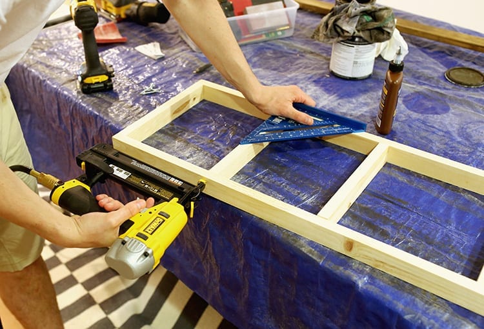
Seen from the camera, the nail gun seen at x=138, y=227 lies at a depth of 107 cm.
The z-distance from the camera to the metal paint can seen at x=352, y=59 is 152 cm.
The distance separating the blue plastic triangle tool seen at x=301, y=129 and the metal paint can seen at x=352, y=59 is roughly 29 cm.
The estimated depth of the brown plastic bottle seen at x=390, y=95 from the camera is 130 cm.
